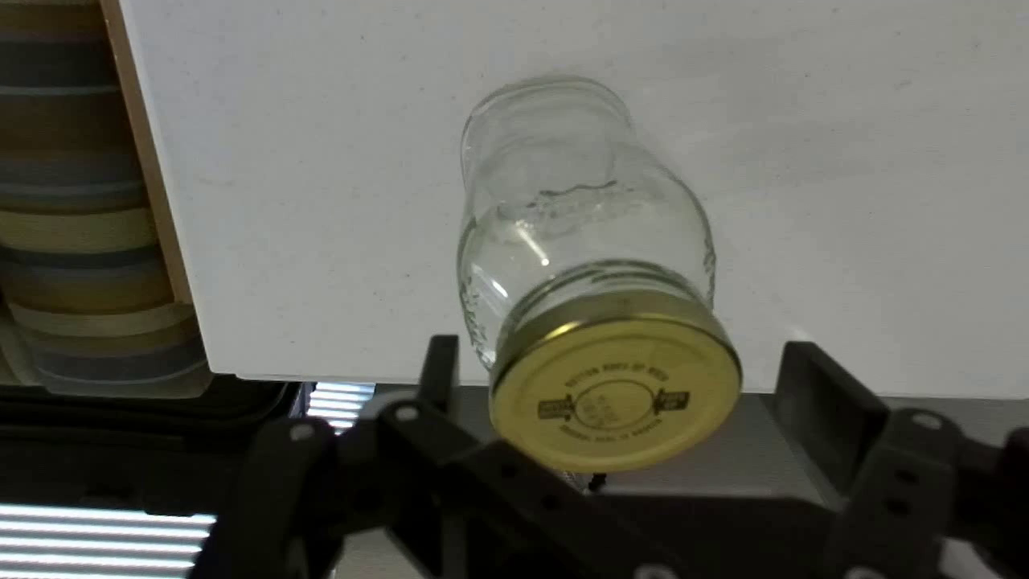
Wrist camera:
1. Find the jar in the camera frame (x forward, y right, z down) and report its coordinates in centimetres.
(14.2, 2.1, 1.3)
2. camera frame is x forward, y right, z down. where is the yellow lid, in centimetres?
(14.8, 2.5, 2.1)
